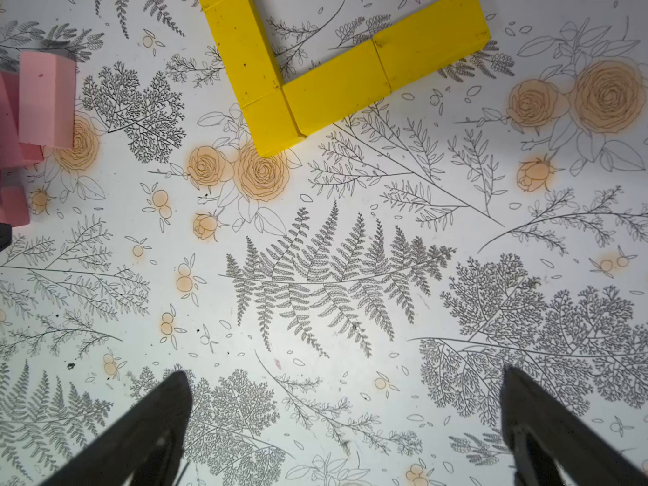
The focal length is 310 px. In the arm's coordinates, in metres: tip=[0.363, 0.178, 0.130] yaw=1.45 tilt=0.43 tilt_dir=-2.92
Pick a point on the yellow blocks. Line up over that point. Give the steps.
Yellow blocks: pixel (247, 52)
Where the gripper would land: (371, 277)
Error right in the picture ≈ -0.078 m
Error up in the picture ≈ 0.136 m
Picture right, in the arm's axes = (cos(yaw), sin(yaw)) = (cos(1.45), sin(1.45)) = (0.121, 0.993)
Picture up, in the arm's axes = (-sin(yaw), cos(yaw)) = (-0.993, 0.121)
Move = error right × picture right + error up × picture up = -0.078 × (0.121, 0.993) + 0.136 × (-0.993, 0.121) = (-0.144, -0.061) m
Target = tip + move = (0.363, 0.178) + (-0.144, -0.061) = (0.219, 0.117) m
Distance to move = √((-0.144)² + (-0.061)²) = 0.156 m
Lined up before the move (within 0.02 m)? 0.156 ≥ 0.02, so no
